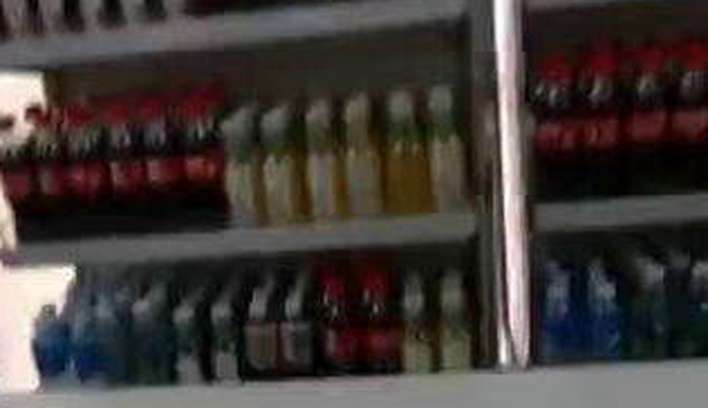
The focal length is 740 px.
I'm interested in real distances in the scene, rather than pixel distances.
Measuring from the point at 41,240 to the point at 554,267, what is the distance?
891 mm

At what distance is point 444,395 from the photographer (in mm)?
490

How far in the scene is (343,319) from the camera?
51.54 inches

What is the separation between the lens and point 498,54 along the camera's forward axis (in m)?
1.099

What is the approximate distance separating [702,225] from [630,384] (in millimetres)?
1013

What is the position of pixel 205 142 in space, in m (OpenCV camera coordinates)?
(-0.257, -0.103, 1.294)

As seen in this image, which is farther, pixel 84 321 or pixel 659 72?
pixel 84 321

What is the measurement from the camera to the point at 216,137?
1.300 meters

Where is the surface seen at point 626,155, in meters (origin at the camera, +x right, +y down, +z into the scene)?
(0.440, -0.075, 1.225)

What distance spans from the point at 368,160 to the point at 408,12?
240 mm

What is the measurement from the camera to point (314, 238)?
127.1cm

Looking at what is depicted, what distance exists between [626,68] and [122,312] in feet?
3.195

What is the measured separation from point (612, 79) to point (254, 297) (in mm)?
706

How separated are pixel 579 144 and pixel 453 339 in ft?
1.285

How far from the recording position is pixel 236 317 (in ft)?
4.420

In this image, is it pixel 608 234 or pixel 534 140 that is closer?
pixel 534 140

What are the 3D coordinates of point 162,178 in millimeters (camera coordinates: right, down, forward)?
(-336, -43, 1309)

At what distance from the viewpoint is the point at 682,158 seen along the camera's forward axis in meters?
1.222

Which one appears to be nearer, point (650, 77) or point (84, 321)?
point (650, 77)

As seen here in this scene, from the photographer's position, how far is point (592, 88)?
117.2cm

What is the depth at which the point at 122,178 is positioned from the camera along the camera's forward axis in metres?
1.313
